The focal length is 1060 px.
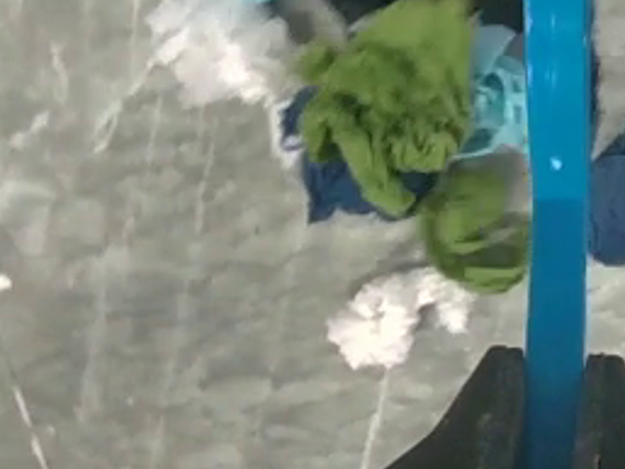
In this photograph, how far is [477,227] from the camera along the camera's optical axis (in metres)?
0.324

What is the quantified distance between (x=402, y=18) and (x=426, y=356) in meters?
0.127

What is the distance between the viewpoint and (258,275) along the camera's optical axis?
0.379 meters

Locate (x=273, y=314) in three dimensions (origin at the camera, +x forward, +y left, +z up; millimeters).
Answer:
(383, 11, -28)

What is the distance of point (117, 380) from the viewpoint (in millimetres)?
416

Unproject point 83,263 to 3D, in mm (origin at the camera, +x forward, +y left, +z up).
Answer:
(399, 75, -10)

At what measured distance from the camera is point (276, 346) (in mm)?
389

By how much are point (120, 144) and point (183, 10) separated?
54 mm

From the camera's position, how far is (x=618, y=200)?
0.311 meters

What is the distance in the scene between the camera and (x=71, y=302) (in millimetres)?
407

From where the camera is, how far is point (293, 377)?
0.392m

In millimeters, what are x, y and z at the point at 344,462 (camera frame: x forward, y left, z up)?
(401, -13, -84)

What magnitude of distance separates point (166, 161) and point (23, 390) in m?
0.116

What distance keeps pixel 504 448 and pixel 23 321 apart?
0.337 m

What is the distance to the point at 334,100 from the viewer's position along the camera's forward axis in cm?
30.9

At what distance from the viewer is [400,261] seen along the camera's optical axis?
1.180ft
